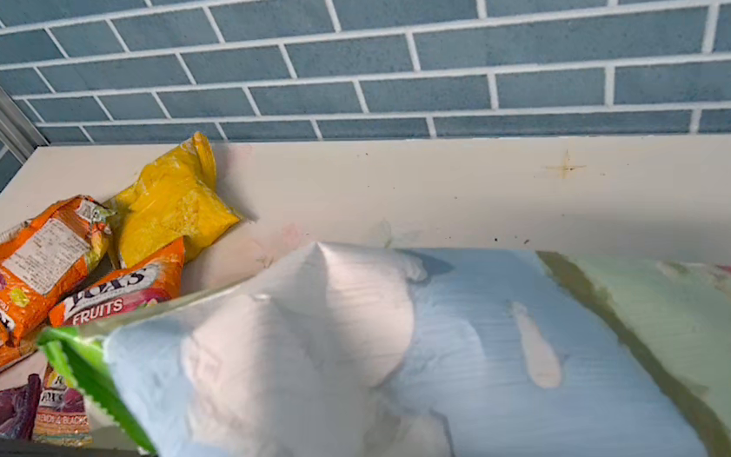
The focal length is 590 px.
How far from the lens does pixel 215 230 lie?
20.68 inches

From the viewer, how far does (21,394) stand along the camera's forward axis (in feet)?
1.466

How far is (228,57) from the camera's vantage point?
1.905 ft

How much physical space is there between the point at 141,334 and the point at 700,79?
0.469 metres

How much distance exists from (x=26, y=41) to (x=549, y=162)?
566mm

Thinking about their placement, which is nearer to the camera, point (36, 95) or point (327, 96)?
point (327, 96)

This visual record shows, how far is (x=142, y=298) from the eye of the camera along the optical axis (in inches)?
18.21

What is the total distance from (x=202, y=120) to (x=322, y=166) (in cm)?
17.1

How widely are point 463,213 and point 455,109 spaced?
0.106m

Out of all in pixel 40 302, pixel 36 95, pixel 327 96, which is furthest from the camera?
pixel 36 95

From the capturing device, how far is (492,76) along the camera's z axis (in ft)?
1.654

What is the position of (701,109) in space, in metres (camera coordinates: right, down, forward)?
(0.256, -0.082, 0.466)

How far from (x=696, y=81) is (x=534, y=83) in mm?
115

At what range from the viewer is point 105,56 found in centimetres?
63.3

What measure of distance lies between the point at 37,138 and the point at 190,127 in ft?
0.840

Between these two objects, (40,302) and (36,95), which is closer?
(40,302)

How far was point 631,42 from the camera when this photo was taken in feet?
1.475

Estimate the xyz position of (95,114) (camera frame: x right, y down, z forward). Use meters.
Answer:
(-0.320, -0.122, 0.706)

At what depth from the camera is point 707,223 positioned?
16.12 inches

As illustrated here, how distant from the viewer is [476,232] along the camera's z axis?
0.459m

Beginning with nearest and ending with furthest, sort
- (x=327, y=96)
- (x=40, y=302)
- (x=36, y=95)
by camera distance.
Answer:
(x=40, y=302) < (x=327, y=96) < (x=36, y=95)

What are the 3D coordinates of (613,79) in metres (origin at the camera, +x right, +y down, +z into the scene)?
(0.191, -0.104, 0.473)
